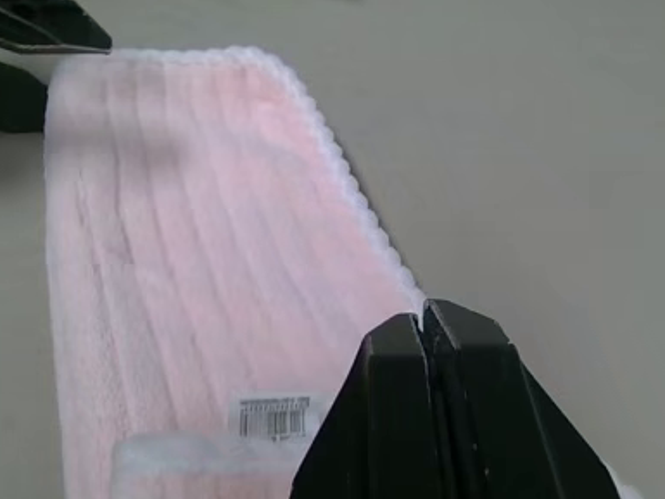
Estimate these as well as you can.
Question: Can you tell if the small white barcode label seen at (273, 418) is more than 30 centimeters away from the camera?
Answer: no

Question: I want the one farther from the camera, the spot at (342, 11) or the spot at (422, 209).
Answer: spot at (342, 11)

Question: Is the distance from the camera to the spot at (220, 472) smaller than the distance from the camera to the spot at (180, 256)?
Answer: yes

